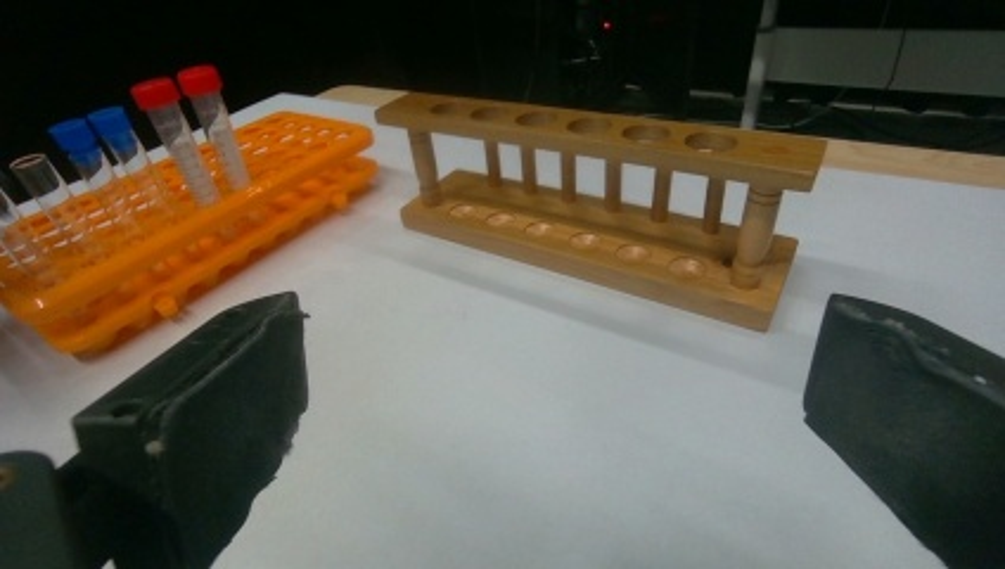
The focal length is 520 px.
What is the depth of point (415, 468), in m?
0.214
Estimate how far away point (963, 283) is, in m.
0.261
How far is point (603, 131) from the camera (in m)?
0.262
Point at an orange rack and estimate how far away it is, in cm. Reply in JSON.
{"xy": [119, 292], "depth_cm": 29.5}
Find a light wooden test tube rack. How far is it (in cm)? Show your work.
Location: (695, 264)
Edges: (581, 277), (602, 115)
Apparent size = √((602 - 581)² + (277 - 115)²) = 163 px
Actual size ≈ 8.9 cm
Depth = focal length · actual size / apparent size = 520 · 8.9 / 163 = 28.4 cm
